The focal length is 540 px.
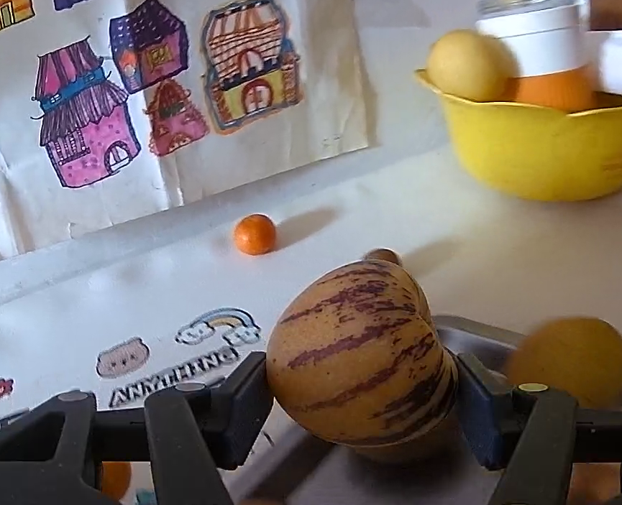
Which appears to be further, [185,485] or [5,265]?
[5,265]

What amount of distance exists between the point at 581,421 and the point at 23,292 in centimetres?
45.4

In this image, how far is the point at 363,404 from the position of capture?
11.8cm

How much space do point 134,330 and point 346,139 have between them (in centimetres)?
24.9

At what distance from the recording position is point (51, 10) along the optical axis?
333 millimetres

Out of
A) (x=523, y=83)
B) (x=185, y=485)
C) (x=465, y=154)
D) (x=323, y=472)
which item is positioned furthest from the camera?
(x=465, y=154)

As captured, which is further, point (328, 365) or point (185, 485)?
point (328, 365)

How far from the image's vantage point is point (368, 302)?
0.412ft

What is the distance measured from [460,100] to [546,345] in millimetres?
202

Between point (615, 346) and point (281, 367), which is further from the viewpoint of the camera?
point (615, 346)

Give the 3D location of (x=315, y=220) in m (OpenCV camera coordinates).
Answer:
(0.003, -0.027, 0.445)

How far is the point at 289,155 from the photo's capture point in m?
0.460

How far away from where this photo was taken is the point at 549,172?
14.04 inches

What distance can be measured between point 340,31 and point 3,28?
0.900 feet

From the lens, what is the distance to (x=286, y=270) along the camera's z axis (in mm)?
393

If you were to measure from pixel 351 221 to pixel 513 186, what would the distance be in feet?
0.428

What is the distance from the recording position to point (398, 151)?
502 millimetres

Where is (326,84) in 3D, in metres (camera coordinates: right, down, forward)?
(0.012, -0.143, 0.443)

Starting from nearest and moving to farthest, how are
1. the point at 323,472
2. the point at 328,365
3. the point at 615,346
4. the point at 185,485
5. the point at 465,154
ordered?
the point at 185,485 < the point at 328,365 < the point at 615,346 < the point at 323,472 < the point at 465,154

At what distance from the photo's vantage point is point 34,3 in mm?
325

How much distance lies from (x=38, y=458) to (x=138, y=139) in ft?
1.182

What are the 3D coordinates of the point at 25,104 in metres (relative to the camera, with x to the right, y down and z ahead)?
(-0.221, -0.110, 0.360)

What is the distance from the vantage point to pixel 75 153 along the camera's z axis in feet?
1.288
